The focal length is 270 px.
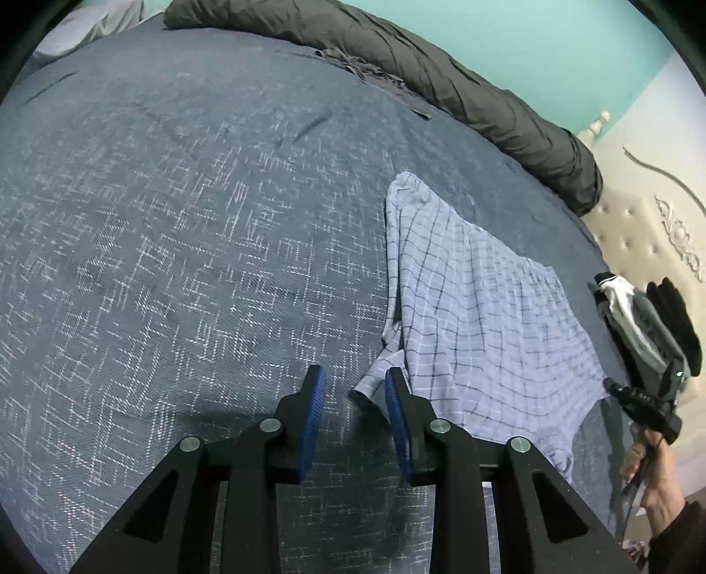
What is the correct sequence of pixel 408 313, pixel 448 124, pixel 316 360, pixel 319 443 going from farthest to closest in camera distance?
pixel 448 124
pixel 408 313
pixel 316 360
pixel 319 443

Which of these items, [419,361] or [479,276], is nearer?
[419,361]

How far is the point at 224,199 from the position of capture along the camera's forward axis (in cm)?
15.7

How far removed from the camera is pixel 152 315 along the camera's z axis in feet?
0.361

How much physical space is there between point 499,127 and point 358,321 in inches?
35.54

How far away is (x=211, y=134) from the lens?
18.0cm

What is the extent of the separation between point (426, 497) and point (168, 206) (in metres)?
0.239

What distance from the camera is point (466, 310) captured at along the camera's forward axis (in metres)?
0.205

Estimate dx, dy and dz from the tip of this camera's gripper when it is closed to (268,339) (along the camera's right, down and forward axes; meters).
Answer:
(-0.045, -0.014, 0.007)

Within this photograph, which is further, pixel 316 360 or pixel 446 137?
pixel 446 137

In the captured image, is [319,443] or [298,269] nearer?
[319,443]

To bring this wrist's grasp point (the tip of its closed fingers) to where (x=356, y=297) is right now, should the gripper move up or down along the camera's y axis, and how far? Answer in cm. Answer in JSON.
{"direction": "up", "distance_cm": 3.6}

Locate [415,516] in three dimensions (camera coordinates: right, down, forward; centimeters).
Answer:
(3.5, 12.4, 11.7)

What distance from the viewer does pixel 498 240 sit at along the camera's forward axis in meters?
0.325

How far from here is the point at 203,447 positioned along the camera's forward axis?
64 mm

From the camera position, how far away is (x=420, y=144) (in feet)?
1.256

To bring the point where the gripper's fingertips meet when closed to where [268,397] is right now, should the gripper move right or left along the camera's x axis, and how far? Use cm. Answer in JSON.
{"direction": "left", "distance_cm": 4.2}

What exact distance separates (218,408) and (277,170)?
0.175m

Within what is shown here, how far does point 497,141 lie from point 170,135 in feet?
3.054

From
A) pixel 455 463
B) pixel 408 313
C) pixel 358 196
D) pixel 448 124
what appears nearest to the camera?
pixel 455 463

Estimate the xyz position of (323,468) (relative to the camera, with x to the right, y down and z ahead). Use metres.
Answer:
(-0.015, 0.083, 0.115)

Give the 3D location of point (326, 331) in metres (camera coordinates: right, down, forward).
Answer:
(-0.016, 0.018, 0.155)

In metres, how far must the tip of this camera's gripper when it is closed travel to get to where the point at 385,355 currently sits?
0.033

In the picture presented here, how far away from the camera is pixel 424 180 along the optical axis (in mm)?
302

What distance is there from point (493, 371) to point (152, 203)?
262mm

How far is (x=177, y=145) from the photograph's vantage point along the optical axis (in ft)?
0.519

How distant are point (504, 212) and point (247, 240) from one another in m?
0.431
